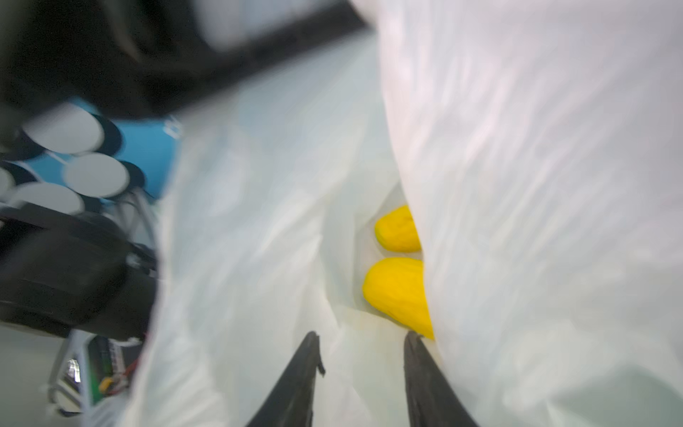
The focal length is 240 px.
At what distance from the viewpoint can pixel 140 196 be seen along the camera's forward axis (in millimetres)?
461

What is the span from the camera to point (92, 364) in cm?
26.7

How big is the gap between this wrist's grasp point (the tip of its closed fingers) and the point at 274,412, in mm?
43

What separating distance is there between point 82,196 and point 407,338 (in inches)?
24.42

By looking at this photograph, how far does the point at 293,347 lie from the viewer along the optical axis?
21.5 cm

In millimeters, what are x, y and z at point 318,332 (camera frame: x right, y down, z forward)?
(-31, 103, 213)

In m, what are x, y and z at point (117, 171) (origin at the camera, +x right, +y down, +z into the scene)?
(-0.442, -0.065, 0.446)

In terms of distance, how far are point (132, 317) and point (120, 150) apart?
1.192 ft

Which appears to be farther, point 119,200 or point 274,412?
point 119,200

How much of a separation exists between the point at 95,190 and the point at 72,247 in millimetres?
379

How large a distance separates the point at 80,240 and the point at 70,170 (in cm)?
36.8

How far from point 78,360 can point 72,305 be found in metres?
0.162

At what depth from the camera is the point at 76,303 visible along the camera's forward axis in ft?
0.609

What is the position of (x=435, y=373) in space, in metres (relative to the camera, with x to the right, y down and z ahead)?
(0.024, 0.046, 0.071)

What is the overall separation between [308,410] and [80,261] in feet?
0.716

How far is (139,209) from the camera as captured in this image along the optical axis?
1.435 ft

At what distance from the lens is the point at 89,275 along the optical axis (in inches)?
7.40

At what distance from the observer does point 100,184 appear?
440mm

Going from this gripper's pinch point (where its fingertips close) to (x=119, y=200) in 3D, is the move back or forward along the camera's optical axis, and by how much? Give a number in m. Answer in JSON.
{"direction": "forward", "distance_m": 0.369}

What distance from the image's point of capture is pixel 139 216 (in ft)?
1.383

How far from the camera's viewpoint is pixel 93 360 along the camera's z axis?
0.270 meters
